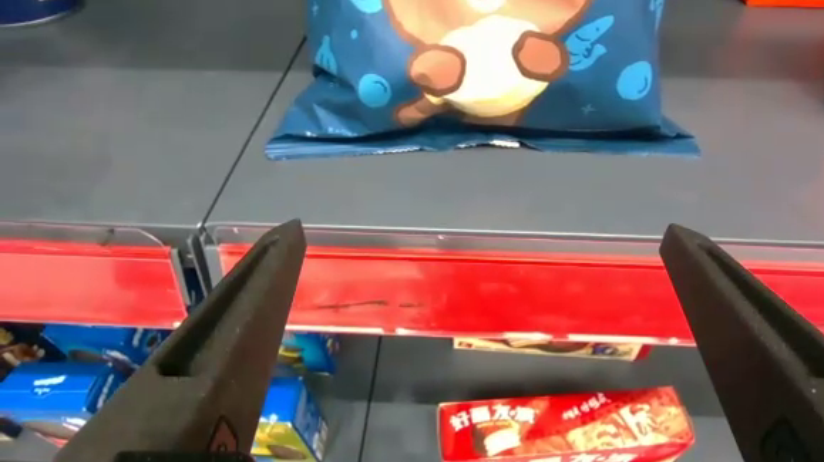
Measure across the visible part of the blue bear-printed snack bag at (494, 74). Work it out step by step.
Physical size ≈ 15.7 cm
Edge pixels: (315, 77), (658, 72)
Size in the image = sqrt((658 - 315)^2 + (77 - 72)^2) = 343 px
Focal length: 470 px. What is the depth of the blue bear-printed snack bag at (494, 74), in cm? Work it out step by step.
Distance = focal length * physical size / size in the image = 470 * 15.7 / 343 = 21.5 cm
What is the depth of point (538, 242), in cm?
19.6
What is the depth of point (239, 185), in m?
0.220
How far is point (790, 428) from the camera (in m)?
0.076
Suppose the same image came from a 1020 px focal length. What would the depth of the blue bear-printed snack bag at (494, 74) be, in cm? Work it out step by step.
Distance = focal length * physical size / size in the image = 1020 * 15.7 / 343 = 46.7 cm
